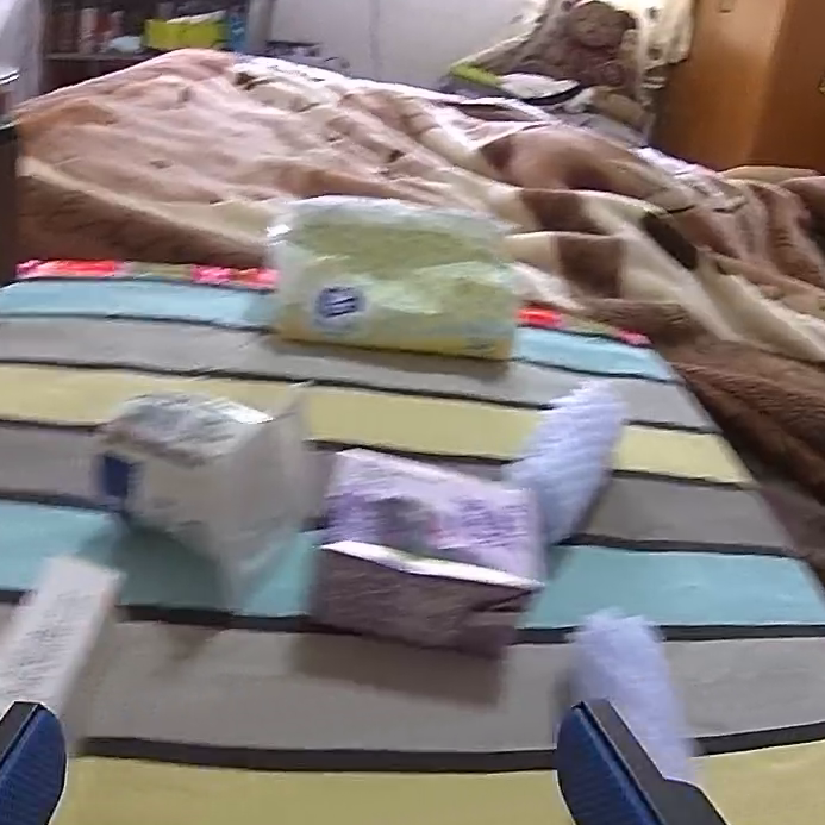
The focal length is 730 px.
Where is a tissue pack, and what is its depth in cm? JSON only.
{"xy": [395, 272], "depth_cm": 38.5}
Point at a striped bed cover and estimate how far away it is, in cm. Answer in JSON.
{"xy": [324, 819], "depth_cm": 19.0}
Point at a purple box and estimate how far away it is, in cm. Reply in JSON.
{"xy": [419, 557], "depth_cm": 22.3}
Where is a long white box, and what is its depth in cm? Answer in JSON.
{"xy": [38, 664], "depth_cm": 17.5}
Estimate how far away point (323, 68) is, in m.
2.31
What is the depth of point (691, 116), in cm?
195.0
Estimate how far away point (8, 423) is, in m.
0.30
